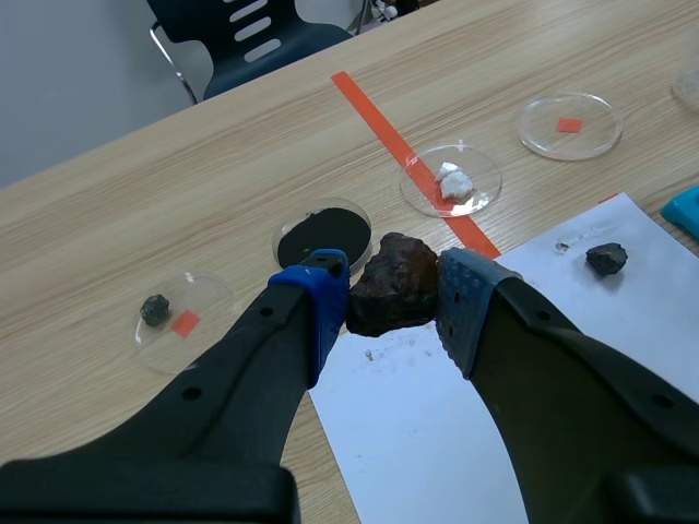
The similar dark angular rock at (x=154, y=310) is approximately 25mm in width.
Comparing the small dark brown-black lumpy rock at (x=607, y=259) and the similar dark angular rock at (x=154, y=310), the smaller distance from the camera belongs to the small dark brown-black lumpy rock.
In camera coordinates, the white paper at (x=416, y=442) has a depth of 280mm.
